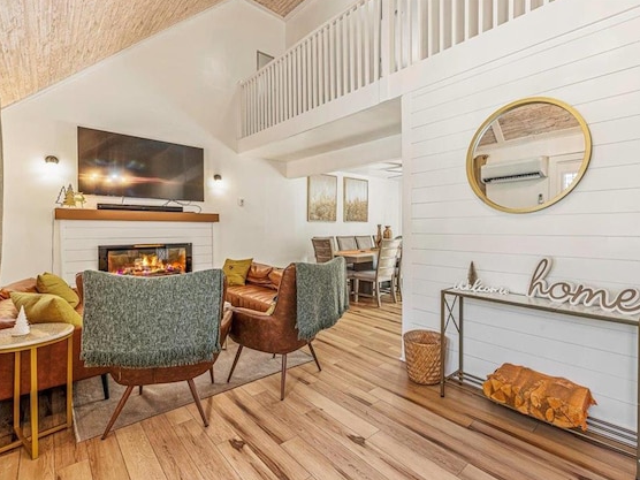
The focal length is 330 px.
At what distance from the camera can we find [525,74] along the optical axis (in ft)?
7.06

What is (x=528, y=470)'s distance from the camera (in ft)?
5.31

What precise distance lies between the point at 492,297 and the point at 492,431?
786mm

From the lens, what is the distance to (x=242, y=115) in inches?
217

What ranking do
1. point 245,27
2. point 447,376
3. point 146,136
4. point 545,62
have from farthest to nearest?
point 245,27 > point 146,136 > point 447,376 > point 545,62

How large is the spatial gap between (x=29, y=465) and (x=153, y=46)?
4866mm

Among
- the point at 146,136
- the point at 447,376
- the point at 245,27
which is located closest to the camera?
the point at 447,376

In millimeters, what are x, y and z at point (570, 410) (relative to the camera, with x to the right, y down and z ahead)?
(1362, 925, 1759)

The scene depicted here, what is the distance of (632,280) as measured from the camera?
5.77 ft

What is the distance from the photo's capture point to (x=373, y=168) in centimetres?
680

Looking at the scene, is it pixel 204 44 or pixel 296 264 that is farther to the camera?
pixel 204 44

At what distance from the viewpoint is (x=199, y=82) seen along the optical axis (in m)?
5.13

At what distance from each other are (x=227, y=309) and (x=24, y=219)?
300 centimetres

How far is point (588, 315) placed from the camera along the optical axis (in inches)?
66.2

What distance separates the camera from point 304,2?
5.74m

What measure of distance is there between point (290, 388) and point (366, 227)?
18.2 feet

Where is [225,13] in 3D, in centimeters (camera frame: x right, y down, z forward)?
(-149, -358, 534)

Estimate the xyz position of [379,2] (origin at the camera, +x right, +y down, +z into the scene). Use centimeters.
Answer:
(57, -226, 315)

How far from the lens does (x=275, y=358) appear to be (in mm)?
3093

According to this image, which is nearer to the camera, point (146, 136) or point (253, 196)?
point (146, 136)

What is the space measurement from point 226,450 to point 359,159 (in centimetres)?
380

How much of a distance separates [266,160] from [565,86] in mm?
4577

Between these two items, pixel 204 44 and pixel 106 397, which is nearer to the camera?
pixel 106 397
